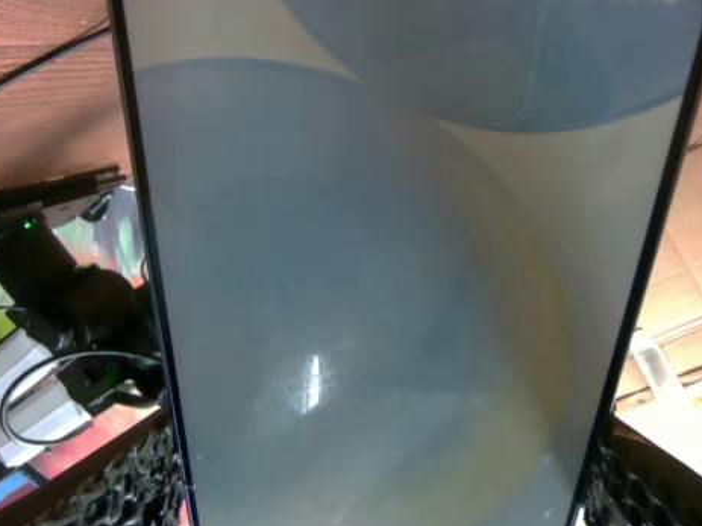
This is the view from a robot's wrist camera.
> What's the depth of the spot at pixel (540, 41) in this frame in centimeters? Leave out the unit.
6.1
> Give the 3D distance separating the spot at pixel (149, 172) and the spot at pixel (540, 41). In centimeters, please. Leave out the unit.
5.6
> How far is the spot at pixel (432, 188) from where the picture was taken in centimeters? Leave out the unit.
6.9
